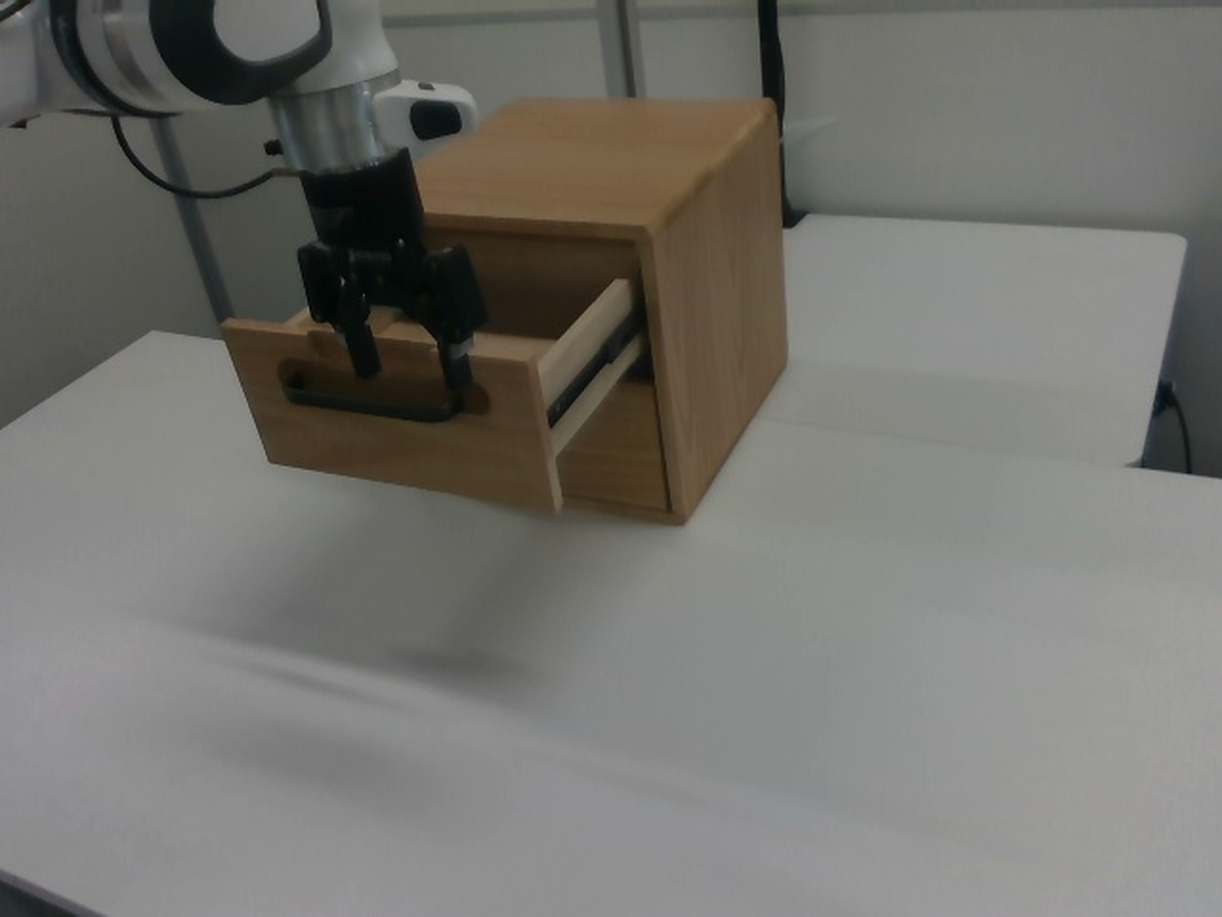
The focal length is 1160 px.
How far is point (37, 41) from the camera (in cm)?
67.5
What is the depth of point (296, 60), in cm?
67.3
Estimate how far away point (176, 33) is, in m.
0.625
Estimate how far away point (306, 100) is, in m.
0.721
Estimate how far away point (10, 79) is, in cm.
66.2
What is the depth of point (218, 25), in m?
0.628
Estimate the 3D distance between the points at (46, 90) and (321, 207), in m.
0.172
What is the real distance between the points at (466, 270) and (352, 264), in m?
0.090
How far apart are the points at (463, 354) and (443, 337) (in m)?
0.022
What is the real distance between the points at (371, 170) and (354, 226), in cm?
4.7
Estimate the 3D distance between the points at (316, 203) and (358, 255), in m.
0.052
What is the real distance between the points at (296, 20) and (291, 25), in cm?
0.6
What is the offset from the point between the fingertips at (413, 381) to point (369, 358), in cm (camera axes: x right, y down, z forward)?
-3.6, -1.9, 1.8
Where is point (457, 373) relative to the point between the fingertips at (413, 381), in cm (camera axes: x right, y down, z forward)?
3.8, -0.3, -3.9
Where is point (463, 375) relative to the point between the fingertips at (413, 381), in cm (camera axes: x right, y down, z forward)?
4.2, -0.1, -4.0
